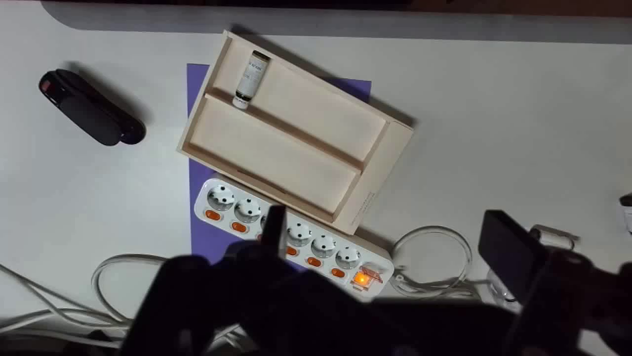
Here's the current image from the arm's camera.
depth of the pale wooden tray located at (383, 173)
[inches] Digits only. Answer: 20.8
Is it the case that point (361, 73) lies farther from the camera than the purple sheet located at (212, 243)? (yes/no) Answer: no
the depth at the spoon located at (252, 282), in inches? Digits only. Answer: can't see any spoon
